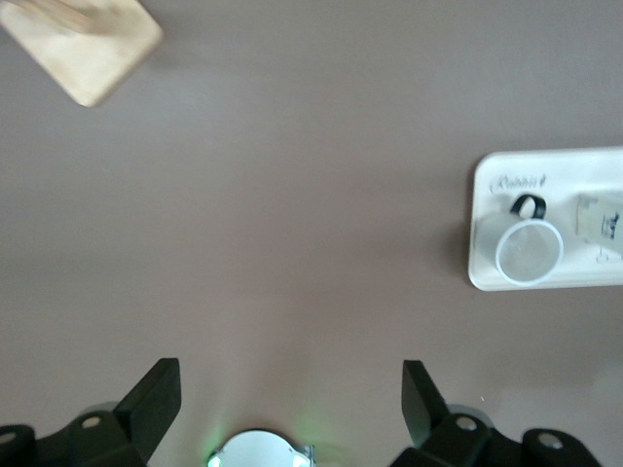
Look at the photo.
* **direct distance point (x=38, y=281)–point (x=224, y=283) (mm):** 308
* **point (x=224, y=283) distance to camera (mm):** 624
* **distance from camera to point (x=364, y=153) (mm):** 572
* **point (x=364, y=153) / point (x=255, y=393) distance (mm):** 462
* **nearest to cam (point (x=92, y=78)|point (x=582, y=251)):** point (x=92, y=78)
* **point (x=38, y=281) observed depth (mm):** 619
